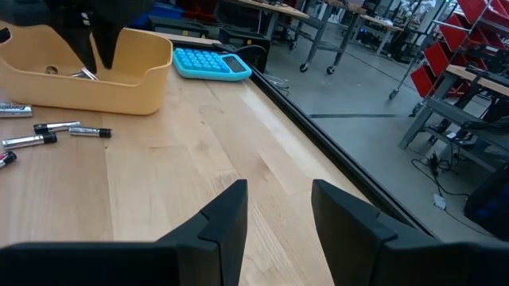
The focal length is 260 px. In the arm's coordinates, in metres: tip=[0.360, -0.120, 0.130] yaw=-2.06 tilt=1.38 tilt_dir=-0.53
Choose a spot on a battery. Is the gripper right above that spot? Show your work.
Battery: pixel (11, 110)
Spot straight below the gripper: below the picture
Gap right in the picture: about -0.273 m
Gap up in the picture: about 0.182 m
Picture right, in the arm's axes = (cos(yaw), sin(yaw)) = (cos(-2.06), sin(-2.06)) = (-0.470, -0.883)
Picture up, in the arm's axes = (-sin(yaw), cos(yaw)) = (0.883, -0.470)
Move = gap right * picture right + gap up * picture up = -0.273 * (-0.470, -0.883) + 0.182 * (0.883, -0.470) = (0.289, 0.156) m
Goal = tip + move = (0.360, -0.120) + (0.289, 0.156) = (0.649, 0.036) m
Distance to move = sqrt(0.289^2 + 0.156^2) = 0.328 m
Lined up (within 0.02 m)? 0.328 >= 0.02, so no
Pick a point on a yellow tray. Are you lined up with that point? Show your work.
Yellow tray: pixel (128, 91)
Spot straight below the gripper: below the picture
Gap right in the picture: about -0.165 m
Gap up in the picture: about 0.240 m
Picture right, in the arm's axes = (cos(yaw), sin(yaw)) = (cos(-2.06), sin(-2.06)) = (-0.470, -0.883)
Picture up, in the arm's axes = (-sin(yaw), cos(yaw)) = (0.883, -0.470)
Move = gap right * picture right + gap up * picture up = -0.165 * (-0.470, -0.883) + 0.240 * (0.883, -0.470) = (0.289, 0.033) m
Goal = tip + move = (0.360, -0.120) + (0.289, 0.033) = (0.649, -0.087) m
Distance to move = sqrt(0.289^2 + 0.033^2) = 0.291 m
Lined up (within 0.02 m)? 0.291 >= 0.02, so no
